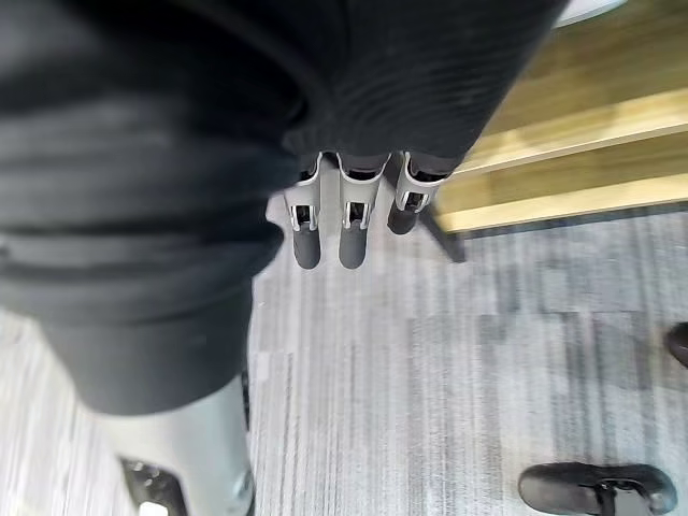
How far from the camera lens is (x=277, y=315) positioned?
824 millimetres

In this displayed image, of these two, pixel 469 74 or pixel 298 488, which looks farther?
pixel 298 488

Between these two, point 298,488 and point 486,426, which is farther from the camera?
point 298,488

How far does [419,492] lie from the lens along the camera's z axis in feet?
1.908

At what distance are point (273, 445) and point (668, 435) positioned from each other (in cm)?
70.7

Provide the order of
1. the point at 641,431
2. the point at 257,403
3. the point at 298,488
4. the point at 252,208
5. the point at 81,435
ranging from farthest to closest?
the point at 81,435, the point at 257,403, the point at 298,488, the point at 641,431, the point at 252,208

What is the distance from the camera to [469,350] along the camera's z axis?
58.4 centimetres

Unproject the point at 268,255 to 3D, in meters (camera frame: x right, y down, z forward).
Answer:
(-0.013, -0.003, 0.064)

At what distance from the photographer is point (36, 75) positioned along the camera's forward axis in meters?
0.035

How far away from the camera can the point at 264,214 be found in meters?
0.062

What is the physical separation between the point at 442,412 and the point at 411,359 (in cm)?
10.5

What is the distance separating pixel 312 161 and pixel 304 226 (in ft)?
0.223

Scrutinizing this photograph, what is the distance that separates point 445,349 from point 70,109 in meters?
0.636

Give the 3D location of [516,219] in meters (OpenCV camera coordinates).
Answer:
(0.288, -0.082, 0.513)

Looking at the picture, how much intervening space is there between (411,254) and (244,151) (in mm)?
644

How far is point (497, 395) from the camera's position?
55.1 cm

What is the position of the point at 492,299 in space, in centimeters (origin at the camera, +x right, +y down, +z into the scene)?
(28.3, 5.0, 58.1)

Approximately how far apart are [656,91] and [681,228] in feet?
1.069

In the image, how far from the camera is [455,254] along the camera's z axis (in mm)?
592

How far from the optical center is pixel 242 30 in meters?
0.040

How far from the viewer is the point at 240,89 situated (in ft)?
0.146

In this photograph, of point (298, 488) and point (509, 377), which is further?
point (298, 488)

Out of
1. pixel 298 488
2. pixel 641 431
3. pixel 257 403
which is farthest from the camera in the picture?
pixel 257 403
